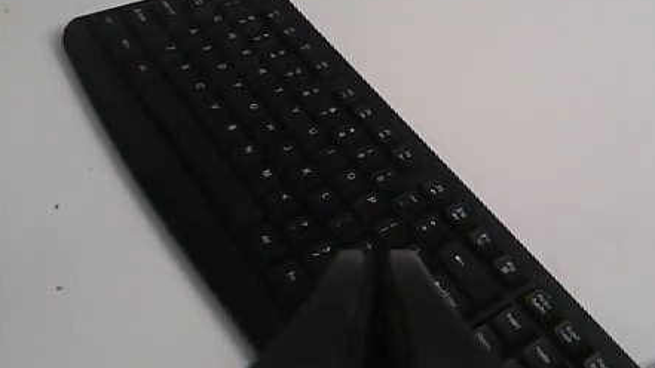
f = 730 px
end effector lateral offset to the keyboard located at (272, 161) (cm; use signs: + is right): -4.9
the keyboard offset from the jaw tips along pointing direction (cm): 26.0
